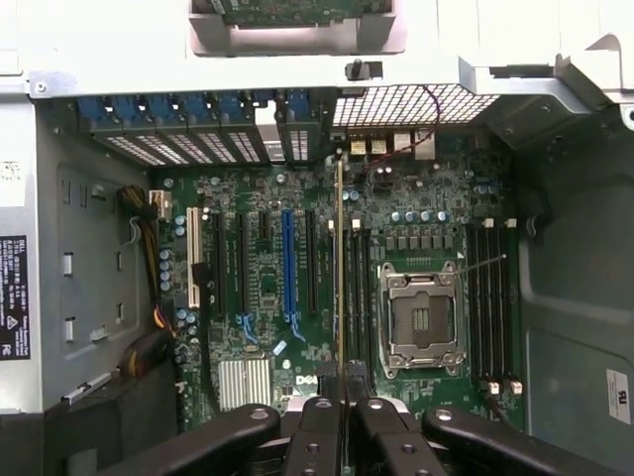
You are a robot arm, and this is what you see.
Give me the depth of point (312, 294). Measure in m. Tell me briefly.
Point (312, 294) sits about 0.344 m away.
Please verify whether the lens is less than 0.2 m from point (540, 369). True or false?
false
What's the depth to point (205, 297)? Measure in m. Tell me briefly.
I'd estimate 0.337 m.
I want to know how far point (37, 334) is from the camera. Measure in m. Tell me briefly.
The camera is 0.200 m from point (37, 334).
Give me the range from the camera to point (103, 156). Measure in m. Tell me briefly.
Around 0.269 m.
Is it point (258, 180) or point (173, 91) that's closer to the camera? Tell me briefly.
The nearer one is point (173, 91).
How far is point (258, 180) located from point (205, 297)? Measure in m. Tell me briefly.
roughly 0.112 m
